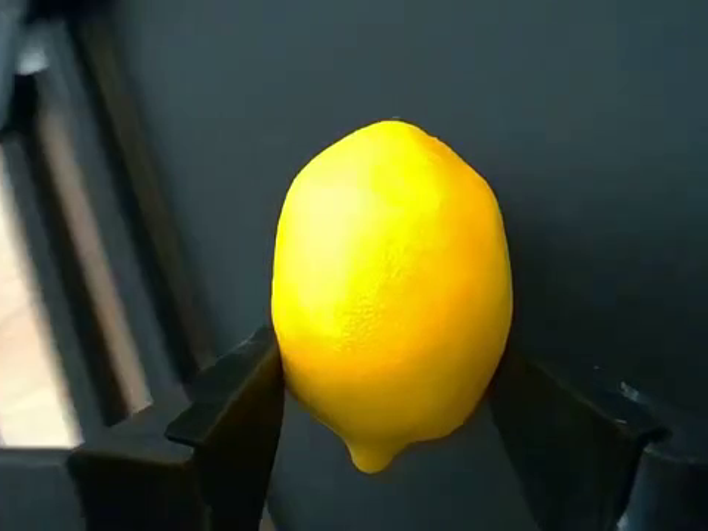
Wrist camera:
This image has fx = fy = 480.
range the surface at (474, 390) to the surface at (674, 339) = 69 mm
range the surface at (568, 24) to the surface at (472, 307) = 96 mm
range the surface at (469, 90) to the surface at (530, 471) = 106 mm
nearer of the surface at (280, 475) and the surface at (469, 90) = The surface at (469, 90)
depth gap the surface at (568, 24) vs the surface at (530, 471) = 46 mm
